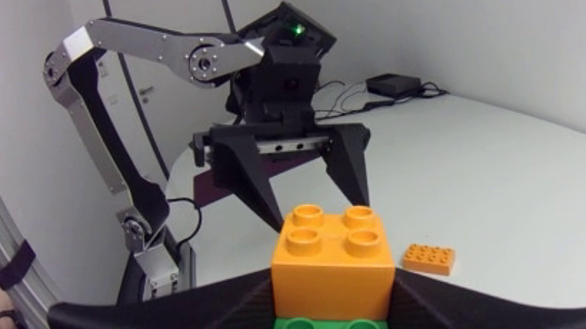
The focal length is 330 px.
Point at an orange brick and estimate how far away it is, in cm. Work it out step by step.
Position in the image: (335, 268)
Opposite edges: (272, 262), (393, 262)
Size in the image = 393 - 272 = 121 px
True size ≈ 3.4 cm
Depth = focal length * true size / size in the image = 330 * 3.4 / 121 = 9.3 cm
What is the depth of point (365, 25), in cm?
139.1
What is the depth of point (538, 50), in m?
0.648
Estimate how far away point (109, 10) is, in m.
1.992
